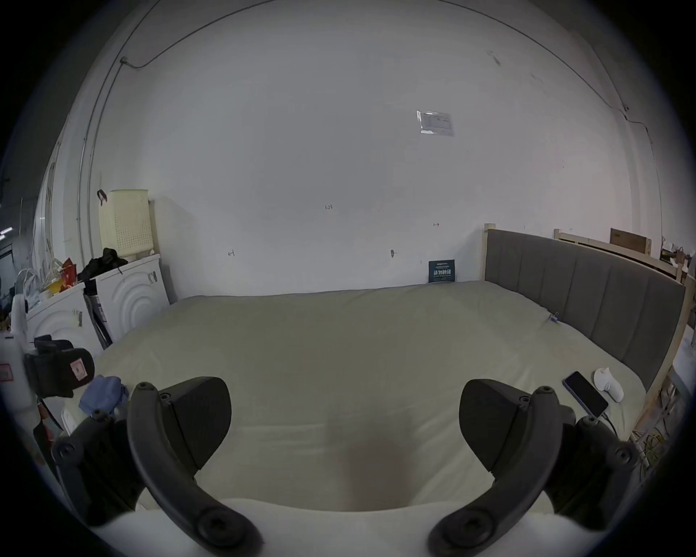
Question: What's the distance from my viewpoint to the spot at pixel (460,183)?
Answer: around 103.8 cm

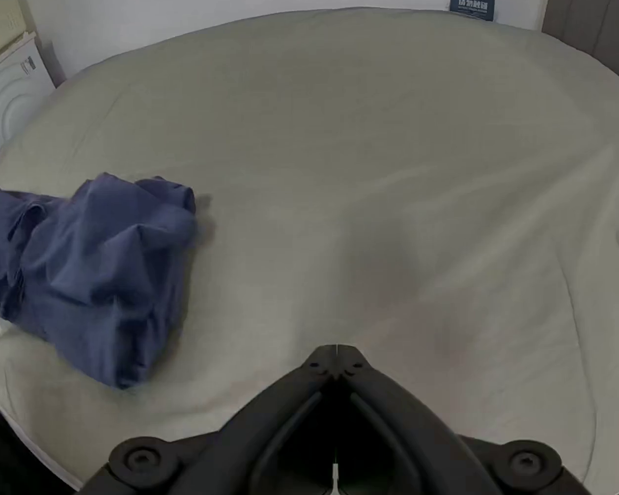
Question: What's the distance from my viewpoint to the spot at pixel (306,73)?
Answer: around 35.4 cm

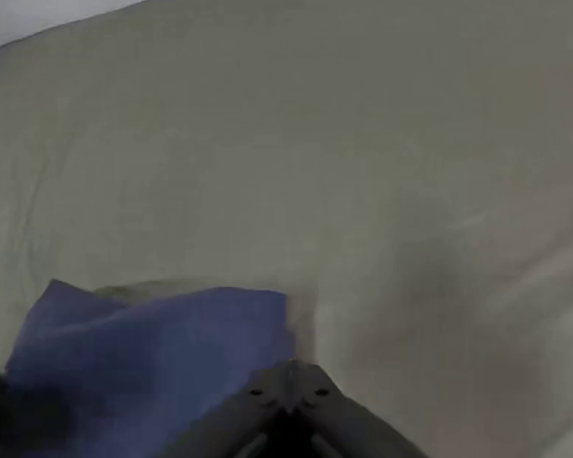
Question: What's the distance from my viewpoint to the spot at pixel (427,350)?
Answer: around 24.6 cm

